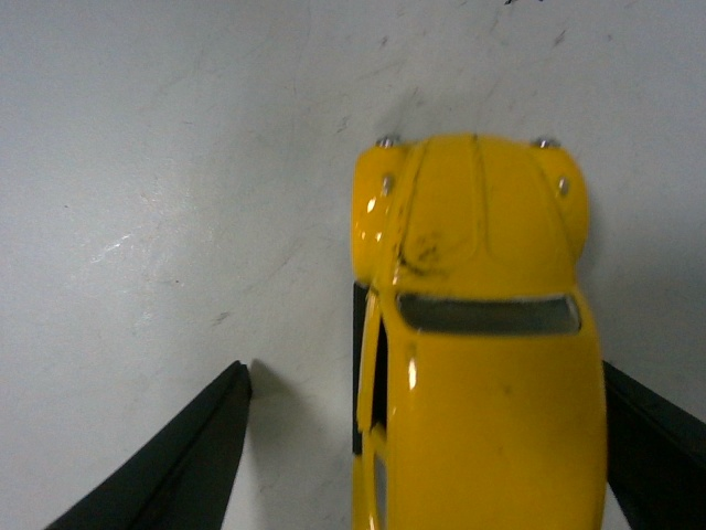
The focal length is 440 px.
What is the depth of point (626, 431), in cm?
8.0
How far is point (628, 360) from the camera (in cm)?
10.2
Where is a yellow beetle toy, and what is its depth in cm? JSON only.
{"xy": [480, 332], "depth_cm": 7.0}
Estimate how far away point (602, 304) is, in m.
0.102
